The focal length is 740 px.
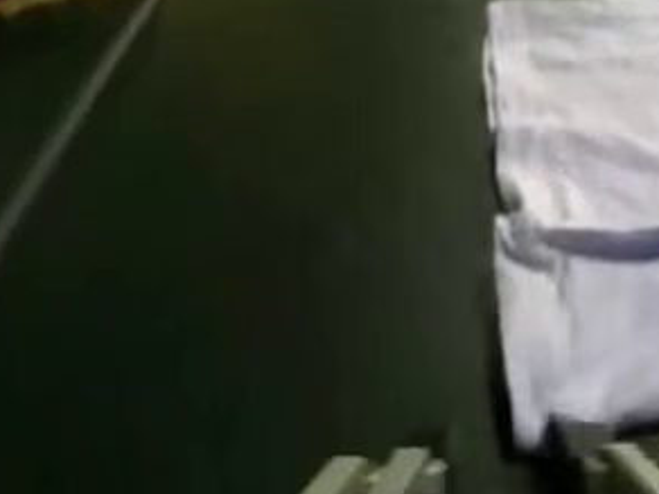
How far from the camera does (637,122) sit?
342mm

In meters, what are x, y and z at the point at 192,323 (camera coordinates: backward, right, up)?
(-0.329, -0.055, -0.032)

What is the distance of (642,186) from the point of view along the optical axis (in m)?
0.303

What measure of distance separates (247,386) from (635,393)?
0.144m

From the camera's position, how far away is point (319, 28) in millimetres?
526

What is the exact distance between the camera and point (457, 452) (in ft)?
0.847

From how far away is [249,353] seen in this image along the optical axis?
305 millimetres

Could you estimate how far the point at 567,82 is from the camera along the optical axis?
0.387 meters

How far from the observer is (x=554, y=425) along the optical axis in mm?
245

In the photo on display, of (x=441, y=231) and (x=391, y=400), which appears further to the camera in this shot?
(x=441, y=231)

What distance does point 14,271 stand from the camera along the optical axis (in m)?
0.394

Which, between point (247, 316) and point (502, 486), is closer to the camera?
point (502, 486)

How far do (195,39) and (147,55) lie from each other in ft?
0.113

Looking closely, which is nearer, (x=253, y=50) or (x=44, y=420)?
(x=44, y=420)

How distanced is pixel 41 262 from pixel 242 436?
6.72 inches

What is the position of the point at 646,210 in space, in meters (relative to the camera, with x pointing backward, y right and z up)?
(-0.290, 0.131, 0.015)

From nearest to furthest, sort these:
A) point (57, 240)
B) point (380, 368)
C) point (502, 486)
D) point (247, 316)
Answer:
point (502, 486) < point (380, 368) < point (247, 316) < point (57, 240)

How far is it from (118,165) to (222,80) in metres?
0.095

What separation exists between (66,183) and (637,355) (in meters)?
0.328

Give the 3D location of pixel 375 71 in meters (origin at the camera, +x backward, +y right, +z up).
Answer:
(-0.461, 0.030, 0.108)

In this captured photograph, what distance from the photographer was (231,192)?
0.398 m

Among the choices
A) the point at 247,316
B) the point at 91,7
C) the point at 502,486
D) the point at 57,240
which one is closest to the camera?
the point at 502,486

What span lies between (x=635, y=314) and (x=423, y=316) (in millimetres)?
82
